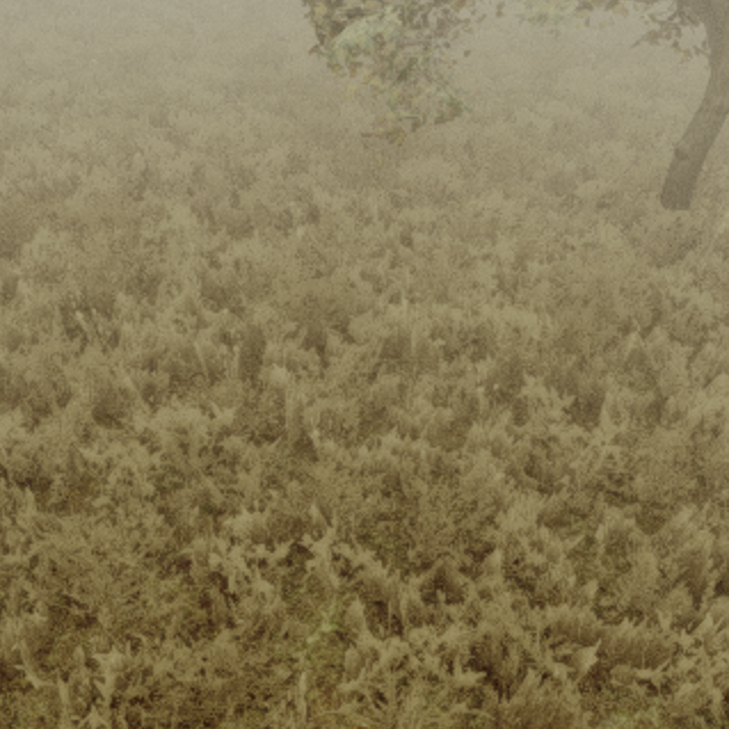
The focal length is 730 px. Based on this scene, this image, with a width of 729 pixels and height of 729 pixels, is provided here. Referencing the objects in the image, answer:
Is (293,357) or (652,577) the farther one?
(293,357)

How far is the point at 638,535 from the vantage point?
170 inches

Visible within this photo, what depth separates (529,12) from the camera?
8.26 metres

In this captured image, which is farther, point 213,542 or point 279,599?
point 213,542

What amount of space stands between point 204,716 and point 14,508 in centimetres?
176

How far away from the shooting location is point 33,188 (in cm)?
736

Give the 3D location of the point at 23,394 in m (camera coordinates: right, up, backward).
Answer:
(-2.50, -0.19, -5.43)

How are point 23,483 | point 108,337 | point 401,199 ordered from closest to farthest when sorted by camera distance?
1. point 23,483
2. point 108,337
3. point 401,199

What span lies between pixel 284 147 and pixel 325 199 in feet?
3.10

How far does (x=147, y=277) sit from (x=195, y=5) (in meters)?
8.81

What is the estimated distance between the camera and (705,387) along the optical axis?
5.68 metres

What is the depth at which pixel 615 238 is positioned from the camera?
6.54m

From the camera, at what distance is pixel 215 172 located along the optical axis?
7.37 meters

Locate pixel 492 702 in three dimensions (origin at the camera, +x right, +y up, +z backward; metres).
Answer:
(0.60, -1.54, -3.74)

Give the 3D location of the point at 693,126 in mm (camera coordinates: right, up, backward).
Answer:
(2977, 2167, -6404)

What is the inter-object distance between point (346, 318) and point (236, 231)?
1.85 meters

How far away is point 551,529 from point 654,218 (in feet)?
11.4

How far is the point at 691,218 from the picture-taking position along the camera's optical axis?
6.65 meters

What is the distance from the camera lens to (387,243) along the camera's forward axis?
678cm

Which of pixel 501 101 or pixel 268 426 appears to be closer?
pixel 268 426

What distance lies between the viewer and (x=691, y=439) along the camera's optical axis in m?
5.33

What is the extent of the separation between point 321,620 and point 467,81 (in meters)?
7.25

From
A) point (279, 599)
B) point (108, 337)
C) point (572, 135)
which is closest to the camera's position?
point (279, 599)
